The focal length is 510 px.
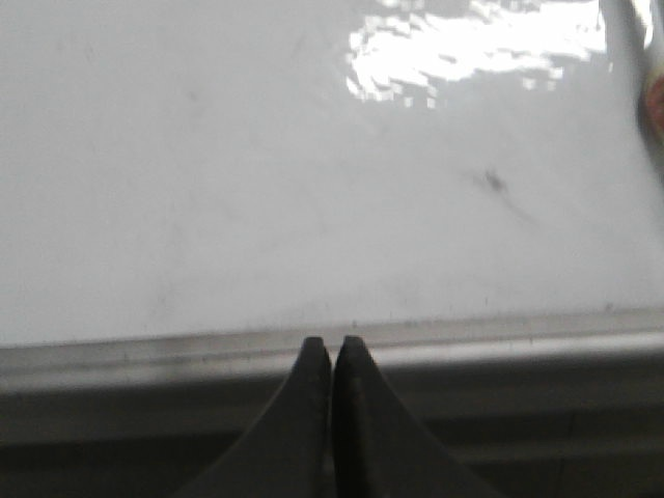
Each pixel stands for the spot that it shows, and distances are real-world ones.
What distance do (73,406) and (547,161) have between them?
0.725 feet

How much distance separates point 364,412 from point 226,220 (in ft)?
0.505

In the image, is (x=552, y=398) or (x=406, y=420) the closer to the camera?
(x=406, y=420)

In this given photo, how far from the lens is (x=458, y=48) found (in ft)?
0.776

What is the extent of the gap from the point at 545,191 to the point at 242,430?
162 millimetres

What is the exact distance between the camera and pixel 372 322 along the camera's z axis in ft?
0.703

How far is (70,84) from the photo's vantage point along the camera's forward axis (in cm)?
23.4

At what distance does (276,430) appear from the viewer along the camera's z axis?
75 mm

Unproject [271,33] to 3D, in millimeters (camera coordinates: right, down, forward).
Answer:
(-28, -90, 238)

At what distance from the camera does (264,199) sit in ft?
0.735

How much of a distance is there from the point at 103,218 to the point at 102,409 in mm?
79

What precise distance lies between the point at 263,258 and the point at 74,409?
0.094m

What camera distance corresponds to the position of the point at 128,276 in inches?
8.59

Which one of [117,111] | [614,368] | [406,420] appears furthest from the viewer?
[117,111]

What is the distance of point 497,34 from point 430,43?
0.031 metres

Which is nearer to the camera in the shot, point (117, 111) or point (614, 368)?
point (614, 368)

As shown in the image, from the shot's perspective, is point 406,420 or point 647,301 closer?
point 406,420

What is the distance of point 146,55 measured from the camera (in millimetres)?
236

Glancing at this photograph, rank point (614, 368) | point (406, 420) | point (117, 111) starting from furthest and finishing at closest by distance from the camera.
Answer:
point (117, 111), point (614, 368), point (406, 420)

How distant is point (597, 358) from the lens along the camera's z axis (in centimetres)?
20.8

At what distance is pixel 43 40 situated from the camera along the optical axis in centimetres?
23.8

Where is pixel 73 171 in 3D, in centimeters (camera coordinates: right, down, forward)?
(-11.4, -2.5, 22.7)

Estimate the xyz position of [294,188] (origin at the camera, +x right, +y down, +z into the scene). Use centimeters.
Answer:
(-1.7, -1.8, 22.5)
